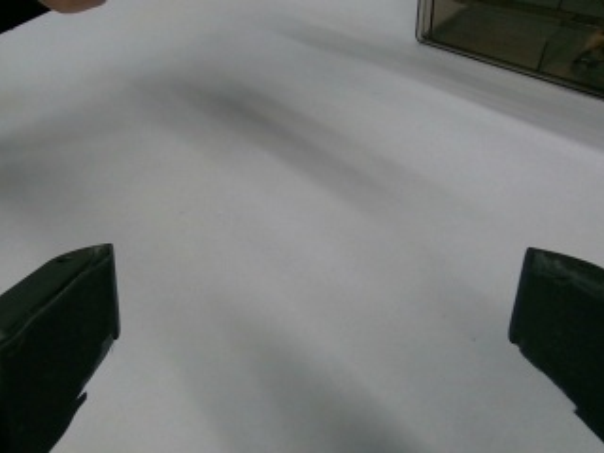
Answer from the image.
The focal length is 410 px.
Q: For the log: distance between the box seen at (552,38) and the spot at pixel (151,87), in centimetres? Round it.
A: 26 centimetres
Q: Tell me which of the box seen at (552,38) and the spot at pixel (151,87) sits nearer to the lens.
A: the box seen at (552,38)
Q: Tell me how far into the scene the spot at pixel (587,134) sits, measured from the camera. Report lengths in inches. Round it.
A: 8 inches
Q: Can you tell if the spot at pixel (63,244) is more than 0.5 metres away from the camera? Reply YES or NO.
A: NO
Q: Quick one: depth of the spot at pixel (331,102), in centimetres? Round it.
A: 26 centimetres
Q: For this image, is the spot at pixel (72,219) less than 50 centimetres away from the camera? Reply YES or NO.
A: YES
